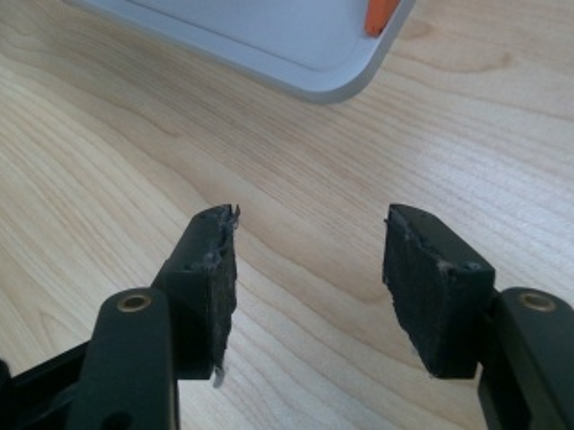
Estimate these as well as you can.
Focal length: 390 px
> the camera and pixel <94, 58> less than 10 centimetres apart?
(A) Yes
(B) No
B
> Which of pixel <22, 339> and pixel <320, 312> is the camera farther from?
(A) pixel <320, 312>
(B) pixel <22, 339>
B
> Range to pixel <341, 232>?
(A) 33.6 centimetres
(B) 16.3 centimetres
B
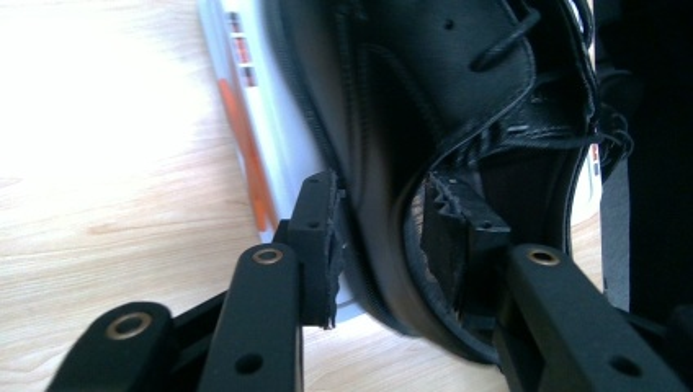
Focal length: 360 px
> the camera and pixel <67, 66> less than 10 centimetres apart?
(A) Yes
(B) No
B
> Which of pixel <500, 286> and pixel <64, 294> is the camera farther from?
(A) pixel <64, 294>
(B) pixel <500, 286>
A
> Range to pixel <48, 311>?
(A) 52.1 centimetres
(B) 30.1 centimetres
B
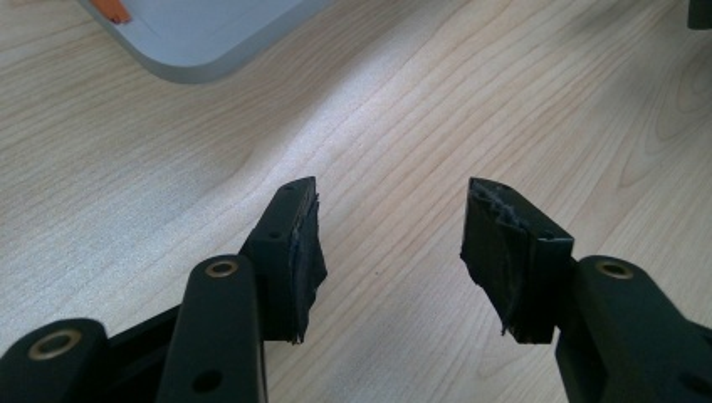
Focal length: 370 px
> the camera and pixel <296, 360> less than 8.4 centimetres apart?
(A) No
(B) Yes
A
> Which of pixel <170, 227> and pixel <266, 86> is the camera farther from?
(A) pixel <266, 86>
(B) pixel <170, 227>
A
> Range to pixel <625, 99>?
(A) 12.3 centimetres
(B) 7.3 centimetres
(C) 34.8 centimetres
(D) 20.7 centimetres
D
